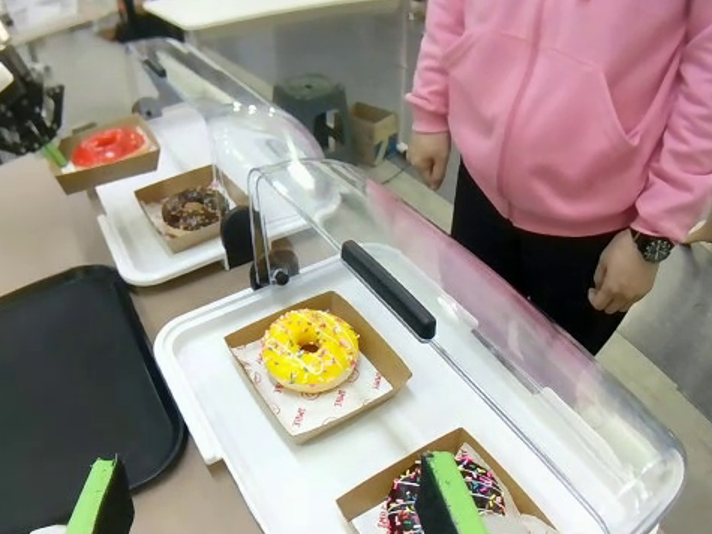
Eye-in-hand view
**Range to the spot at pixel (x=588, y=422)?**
~33.9 centimetres

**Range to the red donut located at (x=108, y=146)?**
~63.0 centimetres

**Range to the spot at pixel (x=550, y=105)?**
~54.9 centimetres

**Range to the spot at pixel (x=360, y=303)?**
~59.9 centimetres

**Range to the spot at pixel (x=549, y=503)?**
~41.3 centimetres

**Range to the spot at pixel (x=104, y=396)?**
~50.2 centimetres

